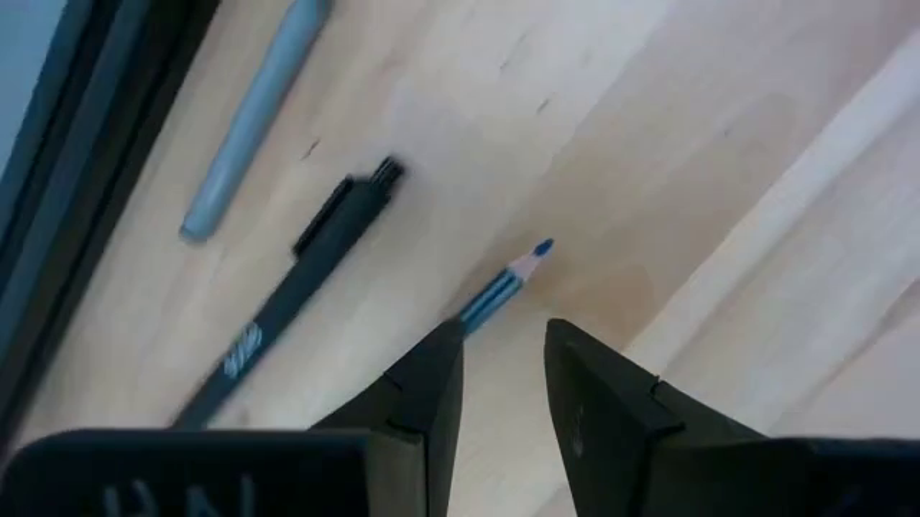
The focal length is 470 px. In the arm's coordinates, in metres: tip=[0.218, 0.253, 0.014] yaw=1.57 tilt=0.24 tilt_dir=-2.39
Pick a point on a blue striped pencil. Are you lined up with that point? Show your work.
Blue striped pencil: at (506, 282)
Where the gripper would land: (513, 317)
Error right in the image: about -0.002 m
Error up in the image: about 0.010 m
Image right, in the arm's axes = (cos(yaw), sin(yaw)) = (cos(1.57), sin(1.57)) = (0.001, 1.000)
Image up, in the arm's axes = (-sin(yaw), cos(yaw)) = (-1.000, 0.001)
Move = error right * image right + error up * image up = -0.002 * (0.001, 1.000) + 0.010 * (-1.000, 0.001) = (-0.010, -0.002) m
New position = tip + move = (0.218, 0.253) + (-0.010, -0.002) = (0.208, 0.251) m
Distance to move = sqrt((-0.010)^2 + (-0.002)^2) = 0.010 m
Lined up (within 0.02 m)? 0.010 < 0.02, so yes
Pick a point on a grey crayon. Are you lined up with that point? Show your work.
Grey crayon: at (259, 117)
Where the gripper would land: (513, 317)
Error right in the image: about -0.070 m
Error up in the image: about 0.055 m
Image right, in the arm's axes = (cos(yaw), sin(yaw)) = (cos(1.57), sin(1.57)) = (0.001, 1.000)
Image up, in the arm's axes = (-sin(yaw), cos(yaw)) = (-1.000, 0.001)
Move = error right * image right + error up * image up = -0.070 * (0.001, 1.000) + 0.055 * (-1.000, 0.001) = (-0.055, -0.070) m
New position = tip + move = (0.218, 0.253) + (-0.055, -0.070) = (0.163, 0.183) m
Distance to move = sqrt((-0.055)^2 + (-0.070)^2) = 0.089 m
Lined up (within 0.02 m)? 0.089 >= 0.02, so no
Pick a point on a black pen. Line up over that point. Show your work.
Black pen: at (295, 287)
Where the gripper would land: (513, 317)
Error right in the image: about -0.063 m
Error up in the image: about 0.007 m
Image right, in the arm's axes = (cos(yaw), sin(yaw)) = (cos(1.57), sin(1.57)) = (0.001, 1.000)
Image up, in the arm's axes = (-sin(yaw), cos(yaw)) = (-1.000, 0.001)
Move = error right * image right + error up * image up = -0.063 * (0.001, 1.000) + 0.007 * (-1.000, 0.001) = (-0.007, -0.063) m
New position = tip + move = (0.218, 0.253) + (-0.007, -0.063) = (0.211, 0.190) m
Distance to move = sqrt((-0.007)^2 + (-0.063)^2) = 0.063 m
Lined up to begin with (within 0.02 m)? 0.063 >= 0.02, so no
